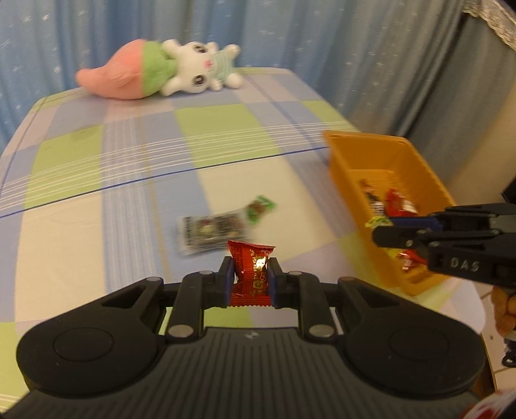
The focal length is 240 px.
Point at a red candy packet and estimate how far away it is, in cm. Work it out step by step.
Position in the image: (250, 291)
Endpoints: (250, 243), (250, 305)
Size in the image = 305 − 243 = 62 px
Physical size ≈ 3.9 cm
Distance from the camera = focal length × physical size / size in the image = 240 × 3.9 / 62 = 15.1 cm
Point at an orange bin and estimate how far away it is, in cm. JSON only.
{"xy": [387, 162], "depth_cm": 41.5}
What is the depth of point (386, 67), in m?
0.927
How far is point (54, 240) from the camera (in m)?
0.237
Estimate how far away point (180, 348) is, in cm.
5.3
